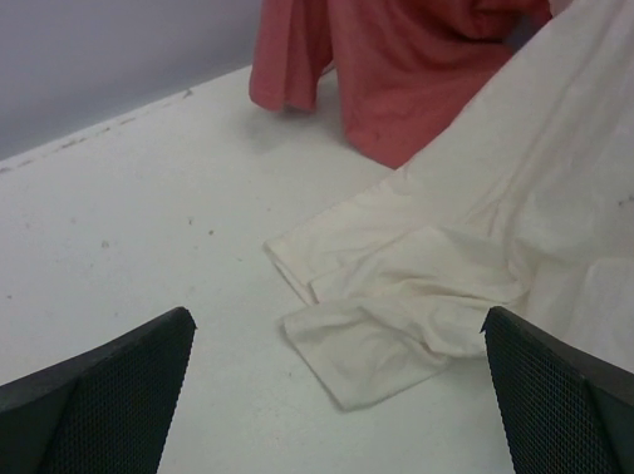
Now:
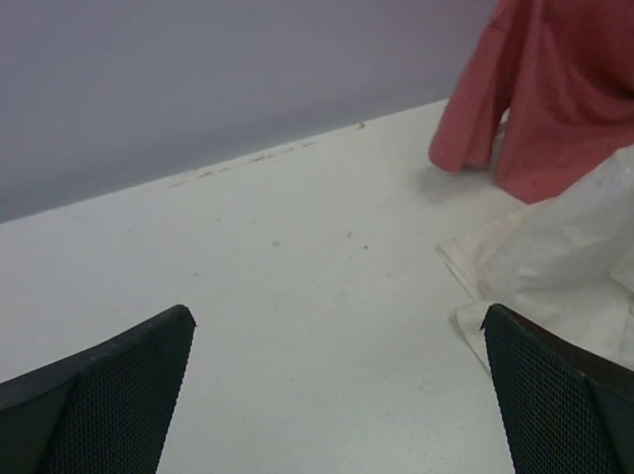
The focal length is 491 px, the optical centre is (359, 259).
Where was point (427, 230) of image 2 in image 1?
[276, 203]
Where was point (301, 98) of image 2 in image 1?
[109, 66]
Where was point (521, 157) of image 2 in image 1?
[363, 113]
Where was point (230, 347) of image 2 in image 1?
hidden
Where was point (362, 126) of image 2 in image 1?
[188, 93]
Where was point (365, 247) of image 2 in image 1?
[211, 232]
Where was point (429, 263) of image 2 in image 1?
[283, 240]
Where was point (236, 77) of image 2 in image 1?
[13, 47]
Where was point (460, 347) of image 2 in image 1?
[325, 324]
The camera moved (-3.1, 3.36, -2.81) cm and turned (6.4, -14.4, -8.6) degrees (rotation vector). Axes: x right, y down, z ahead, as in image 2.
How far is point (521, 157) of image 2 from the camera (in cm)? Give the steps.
Match in image 1: (363, 113)
Lens distortion: small
Without the rotation = (363, 113) rotated by (-6.4, 14.4, 8.6) degrees = (506, 178)
Disparity in y = 178 - 157 = 21 px
Pixels from centre = 178 - 259 = -81 px
Depth = (focal length * move down - pixels from centre * move ahead) / disparity = (491 * 3.36 - (-81) * (-2.81)) / 21 = (1649.76 - 227.61) / 21 = 1422.15 / 21 = 67.7 cm
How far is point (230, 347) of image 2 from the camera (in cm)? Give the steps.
Match in image 1: hidden, so can't triangulate
Depth ≈ 51.8 cm
